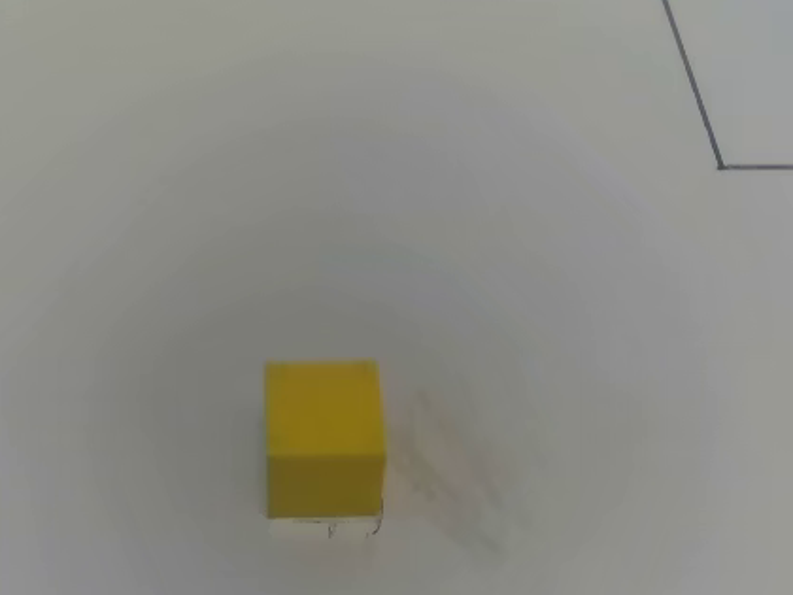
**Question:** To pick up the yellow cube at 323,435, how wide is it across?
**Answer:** Something like 3.8 cm.

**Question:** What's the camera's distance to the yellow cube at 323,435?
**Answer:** Somewhere near 36.6 cm.

